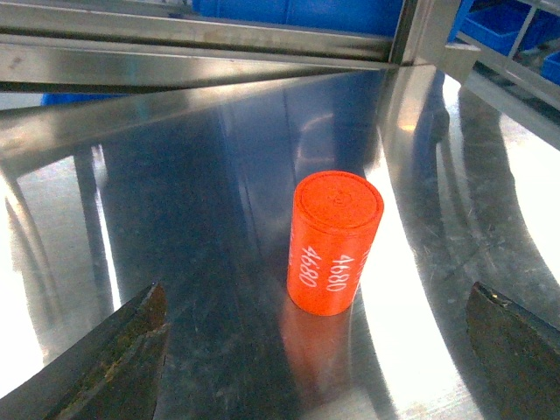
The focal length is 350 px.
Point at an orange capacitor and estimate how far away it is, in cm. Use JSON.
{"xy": [337, 206], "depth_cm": 19.5}
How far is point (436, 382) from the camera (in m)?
0.209
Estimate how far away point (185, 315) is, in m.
0.232
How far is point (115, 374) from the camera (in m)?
0.071
